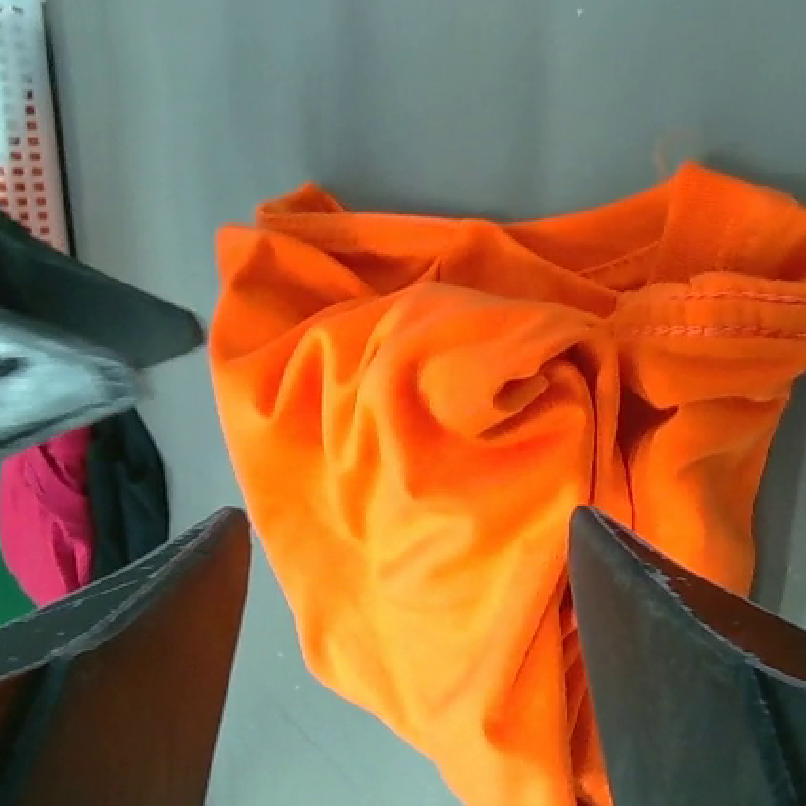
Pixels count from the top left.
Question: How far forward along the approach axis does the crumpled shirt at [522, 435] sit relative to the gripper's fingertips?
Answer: 1.0 inches.

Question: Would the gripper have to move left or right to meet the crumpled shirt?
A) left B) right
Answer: B

